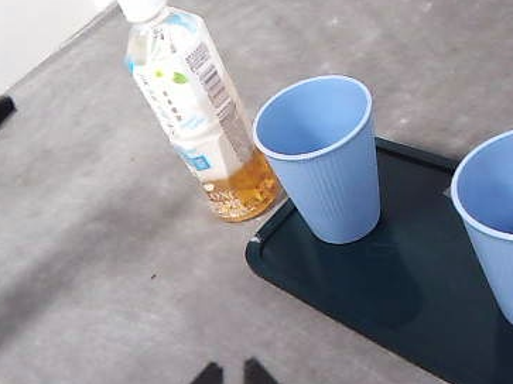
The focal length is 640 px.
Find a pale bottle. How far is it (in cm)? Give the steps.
Pixel: (191, 106)
Edge pixels: (155, 116), (232, 81)
Apparent size = √((232 − 155)² + (116 − 81)²) = 85 px
Physical size ≈ 6.6 cm
Distance = focal length × physical size / apparent size = 640 × 6.6 / 85 = 49.7 cm
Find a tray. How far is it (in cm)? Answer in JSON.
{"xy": [403, 302], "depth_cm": 43.5}
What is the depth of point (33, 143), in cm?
76.5
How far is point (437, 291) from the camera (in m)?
0.431
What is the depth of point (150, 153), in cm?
66.3
